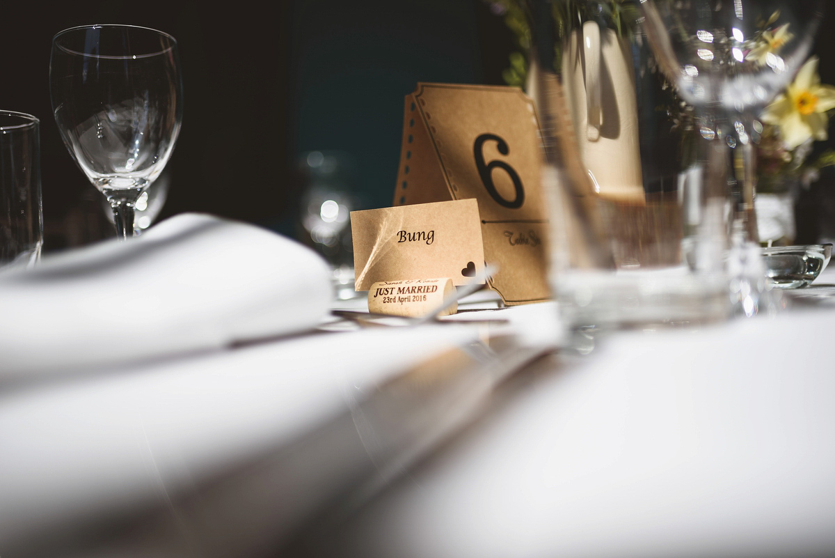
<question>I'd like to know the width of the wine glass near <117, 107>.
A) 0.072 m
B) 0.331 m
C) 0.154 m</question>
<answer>A</answer>
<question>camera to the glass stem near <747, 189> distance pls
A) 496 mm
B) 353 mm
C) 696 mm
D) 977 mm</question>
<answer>B</answer>
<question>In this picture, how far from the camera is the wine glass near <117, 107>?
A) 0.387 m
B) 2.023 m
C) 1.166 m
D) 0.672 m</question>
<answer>A</answer>
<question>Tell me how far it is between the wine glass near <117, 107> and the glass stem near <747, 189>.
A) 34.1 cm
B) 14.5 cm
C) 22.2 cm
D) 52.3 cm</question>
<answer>A</answer>
